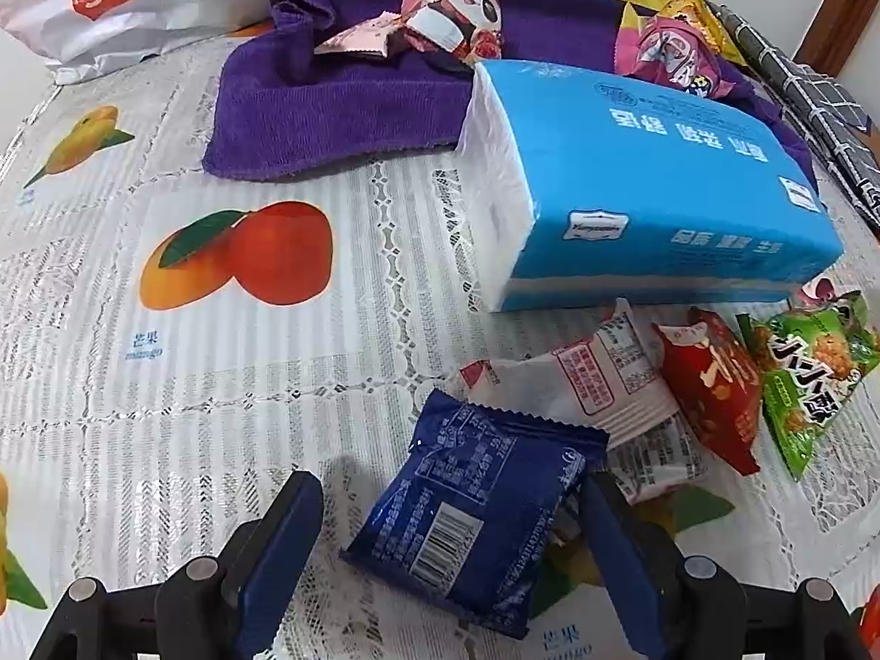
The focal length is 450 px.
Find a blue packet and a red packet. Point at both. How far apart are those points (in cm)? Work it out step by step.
Blue packet: at (477, 512), depth ≈ 10.8 cm
Red packet: at (713, 388), depth ≈ 11.9 cm
Difference across the image ≈ 7.9 cm
Depth difference = 11.9 − 10.8 = 1.1 cm
Total distance = √(difference across the image² + depth difference²) = √(7.9² + 1.1²) = 8.0 cm
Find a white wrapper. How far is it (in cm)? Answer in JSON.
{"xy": [596, 374], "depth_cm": 12.2}
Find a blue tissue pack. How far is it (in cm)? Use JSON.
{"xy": [663, 199], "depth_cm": 11.6}
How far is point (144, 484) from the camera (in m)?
0.116
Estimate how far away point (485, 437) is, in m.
0.115
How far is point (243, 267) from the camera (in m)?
0.155
